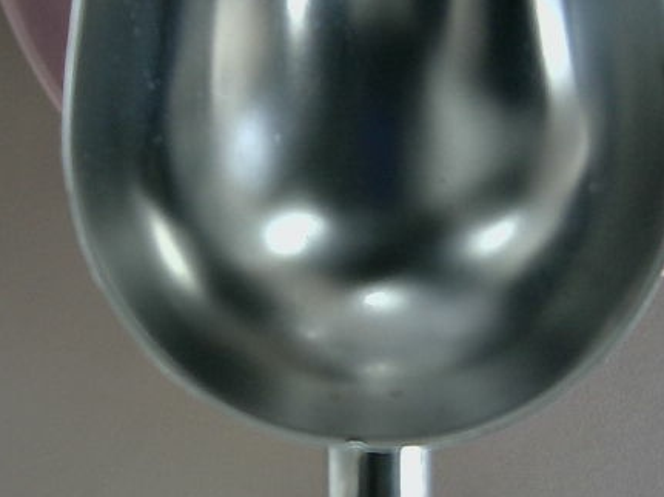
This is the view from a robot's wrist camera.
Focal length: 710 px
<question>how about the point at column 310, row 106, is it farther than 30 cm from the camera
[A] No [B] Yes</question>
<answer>[A] No</answer>
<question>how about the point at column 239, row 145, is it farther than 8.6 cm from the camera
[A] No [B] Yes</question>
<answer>[B] Yes</answer>
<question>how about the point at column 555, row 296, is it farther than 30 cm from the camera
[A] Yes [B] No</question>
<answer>[B] No</answer>
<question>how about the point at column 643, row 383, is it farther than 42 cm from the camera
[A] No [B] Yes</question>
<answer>[A] No</answer>
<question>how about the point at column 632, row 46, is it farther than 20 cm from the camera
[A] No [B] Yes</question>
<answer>[A] No</answer>
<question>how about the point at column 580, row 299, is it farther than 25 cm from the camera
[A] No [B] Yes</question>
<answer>[A] No</answer>
